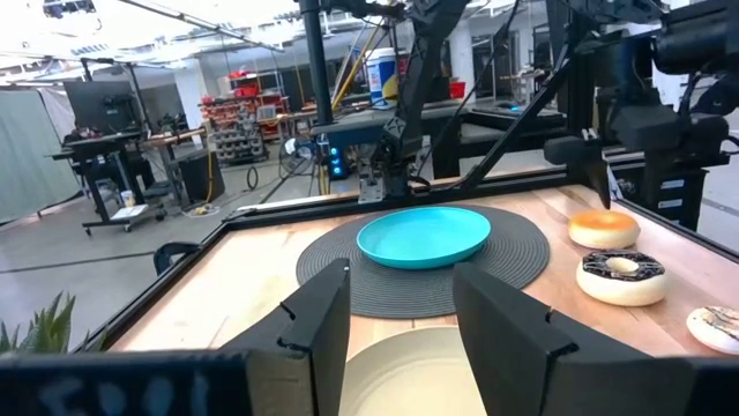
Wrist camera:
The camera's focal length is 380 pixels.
Distance from the fingertips to the orange donut: 0.443 m.
In this image, the beige plate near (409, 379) sits on the gripper's right.
To be level with the beige plate, the gripper must still advance 0.149 m.
To be aimed dead at the beige plate, I should move in my camera view down.
